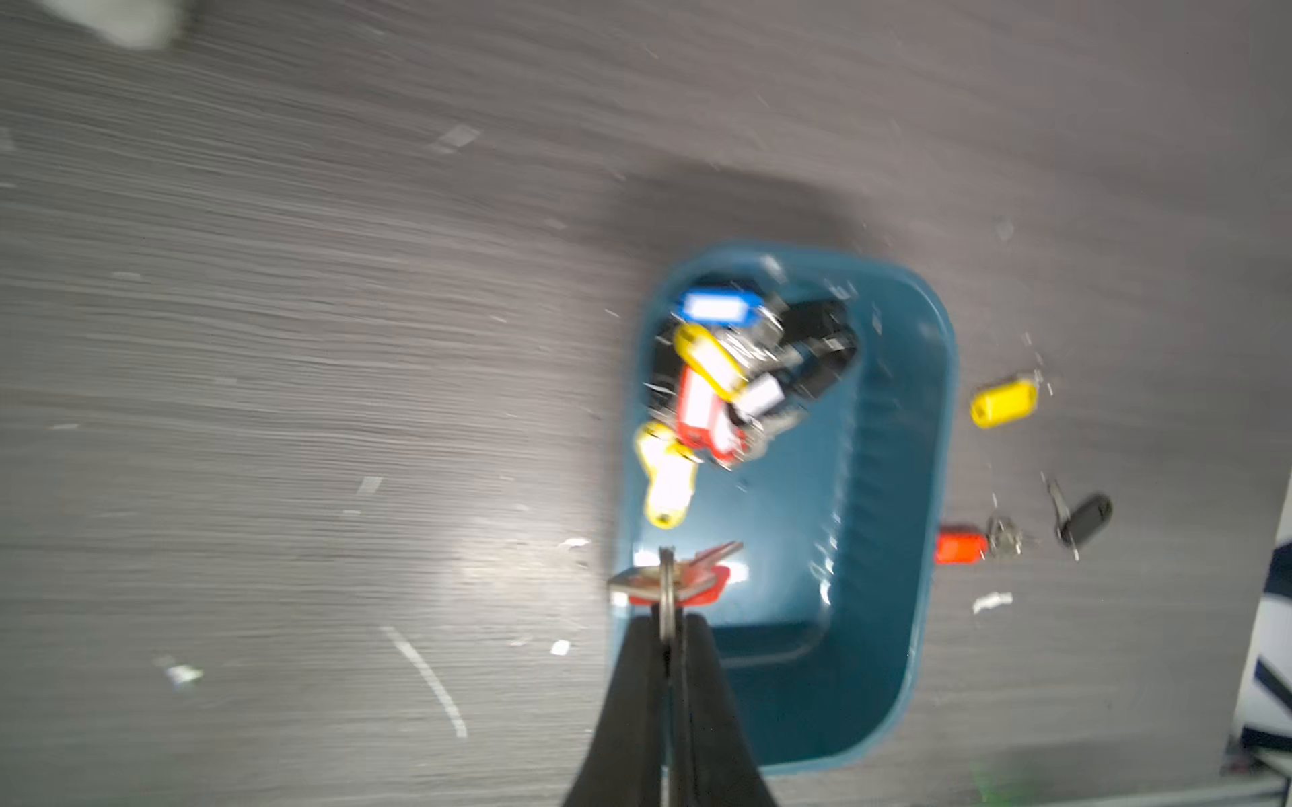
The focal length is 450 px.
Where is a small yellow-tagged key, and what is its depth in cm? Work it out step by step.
Pixel: (697, 346)
Edge pixels: (678, 327), (740, 390)
Span in the image = sqrt((740 - 678)**2 + (390 - 327)**2) = 88 px
Actual span ~ 4.9 cm
Depth = focal length * actual span / span in the image = 450 * 4.9 / 88 = 25.1 cm
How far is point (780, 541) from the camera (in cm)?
28.9
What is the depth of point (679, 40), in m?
0.248
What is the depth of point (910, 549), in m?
0.240
